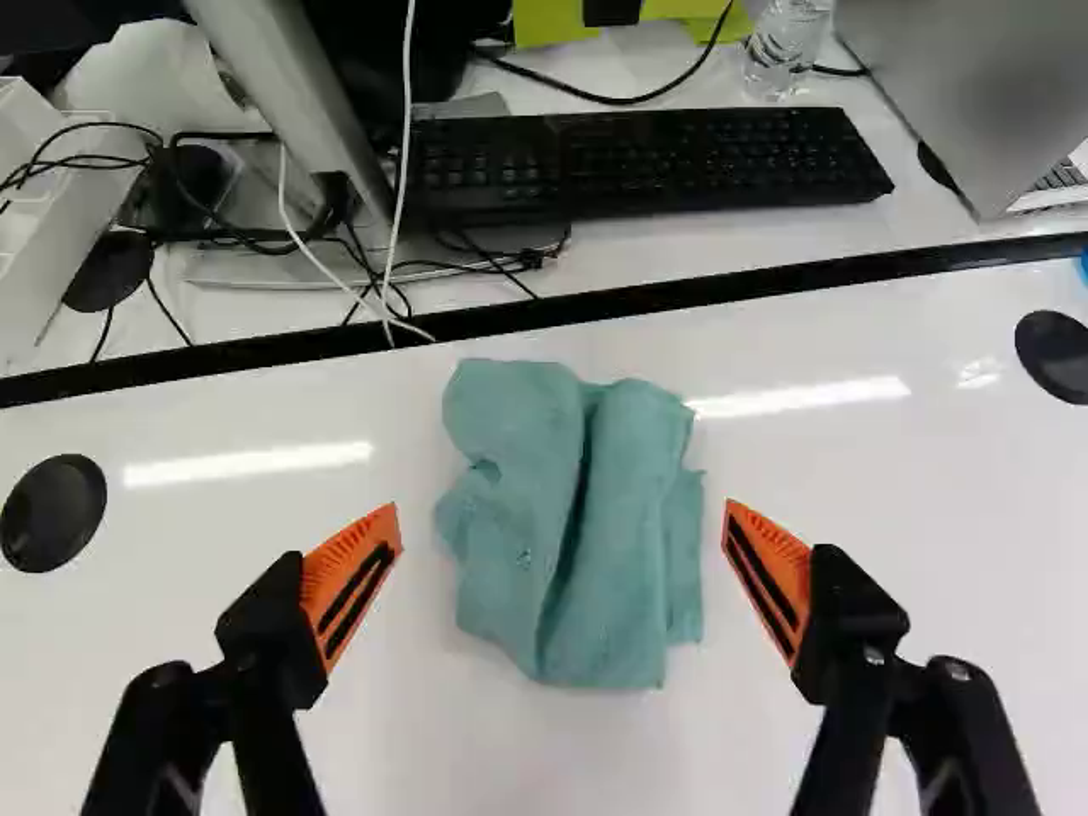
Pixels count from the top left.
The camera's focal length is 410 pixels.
Along whichever side is longest, how long is the black keyboard located at (583,165) in centimeters? Just the number.
42.4
Confirm or deny: the blue-green towel located at (572,517) is wider than 10 centimeters. Answer yes or no.
yes
How far from the camera would you say the blue-green towel located at (572,517) is in centimeters? Just the number.
27.6
What distance separates the blue-green towel located at (572,517) from the black keyboard located at (583,165) in centimeters? Just the number.
30.4
